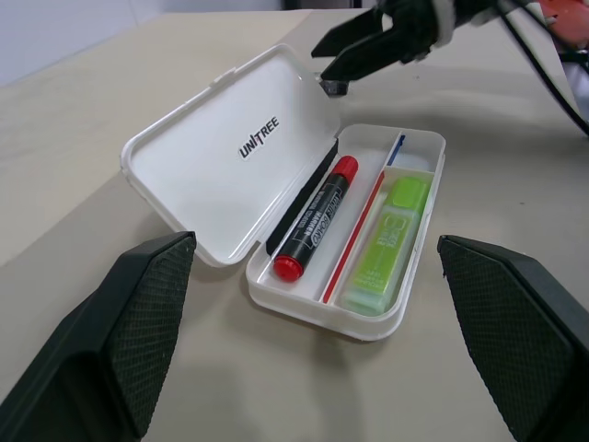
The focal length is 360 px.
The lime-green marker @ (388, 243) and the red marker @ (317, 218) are 5.1 cm apart.
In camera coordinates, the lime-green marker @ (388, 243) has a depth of 20.8 cm.
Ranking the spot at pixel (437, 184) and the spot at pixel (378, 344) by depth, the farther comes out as the spot at pixel (437, 184).
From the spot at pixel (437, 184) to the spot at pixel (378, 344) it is 13.1 cm.
